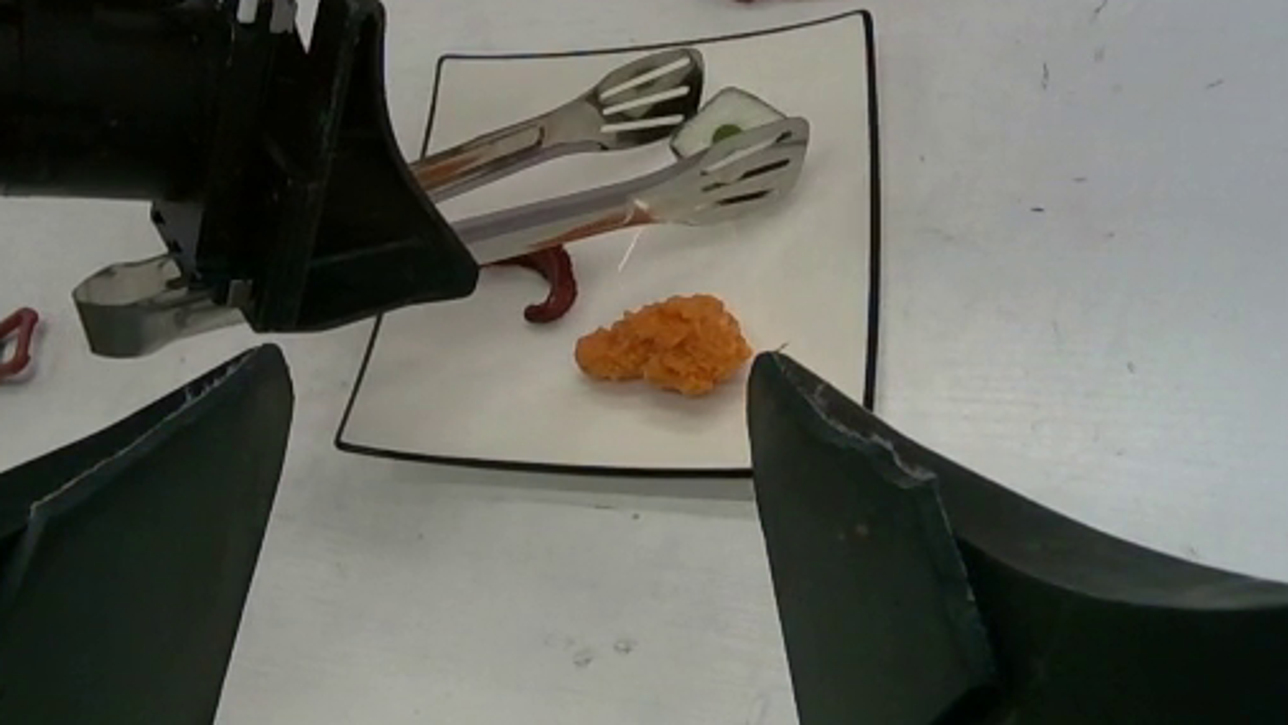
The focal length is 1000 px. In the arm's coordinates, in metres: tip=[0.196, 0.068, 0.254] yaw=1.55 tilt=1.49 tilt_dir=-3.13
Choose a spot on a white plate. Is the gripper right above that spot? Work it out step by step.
White plate: pixel (464, 385)
Spot straight below the gripper: (757, 688)
Offset right in the image ≈ -0.109 m
Offset up in the image ≈ 0.124 m
Image right, in the arm's axes = (cos(yaw), sin(yaw)) = (cos(1.55), sin(1.55)) = (0.021, 1.000)
Image up, in the arm's axes = (-sin(yaw), cos(yaw)) = (-1.000, 0.021)
Move = offset right × image right + offset up × image up = -0.109 × (0.021, 1.000) + 0.124 × (-1.000, 0.021) = (-0.126, -0.106) m
Target = tip + move = (0.196, 0.068) + (-0.126, -0.106) = (0.070, -0.038) m
Distance to move = √((-0.126)² + (-0.106)²) = 0.165 m
Lined up (within 0.02 m)? 0.165 ≥ 0.02, so no
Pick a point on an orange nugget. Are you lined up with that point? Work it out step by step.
Orange nugget: pixel (686, 347)
Spot straight below the gripper: (757, 688)
Offset right in the image ≈ -0.008 m
Offset up in the image ≈ 0.110 m
Image right, in the arm's axes = (cos(yaw), sin(yaw)) = (cos(1.55), sin(1.55)) = (0.021, 1.000)
Image up, in the arm's axes = (-sin(yaw), cos(yaw)) = (-1.000, 0.021)
Move = offset right × image right + offset up × image up = -0.008 × (0.021, 1.000) + 0.110 × (-1.000, 0.021) = (-0.110, -0.006) m
Target = tip + move = (0.196, 0.068) + (-0.110, -0.006) = (0.086, 0.062) m
Distance to move = √((-0.110)² + (-0.006)²) = 0.110 m
Lined up (within 0.02 m)? 0.110 ≥ 0.02, so no
